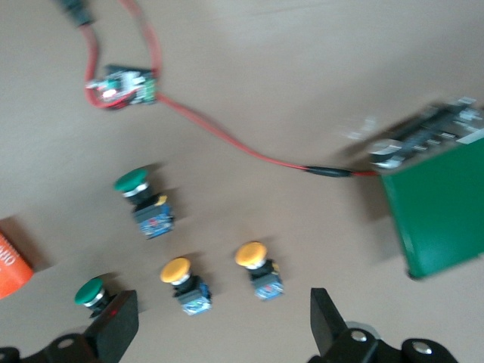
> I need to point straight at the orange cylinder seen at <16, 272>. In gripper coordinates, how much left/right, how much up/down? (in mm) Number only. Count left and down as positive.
+266, +60
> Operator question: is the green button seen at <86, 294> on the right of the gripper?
no
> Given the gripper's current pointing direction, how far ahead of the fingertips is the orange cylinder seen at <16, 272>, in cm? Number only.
18
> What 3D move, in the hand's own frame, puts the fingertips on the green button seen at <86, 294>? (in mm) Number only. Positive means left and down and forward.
+194, +97, +202
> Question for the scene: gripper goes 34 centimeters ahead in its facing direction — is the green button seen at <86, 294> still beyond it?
no
